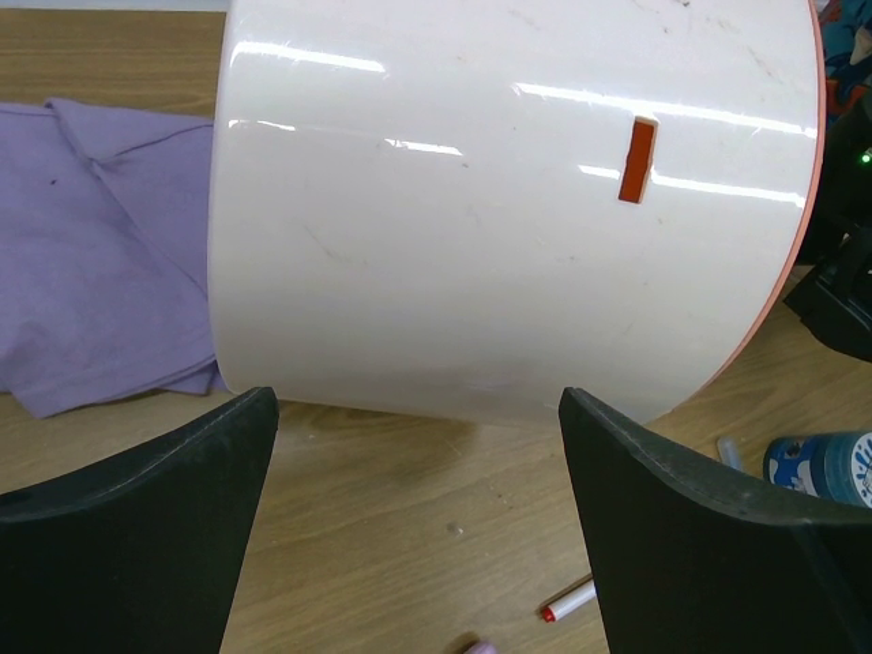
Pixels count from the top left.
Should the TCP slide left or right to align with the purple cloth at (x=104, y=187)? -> left
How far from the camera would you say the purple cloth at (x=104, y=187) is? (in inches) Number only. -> 11.8
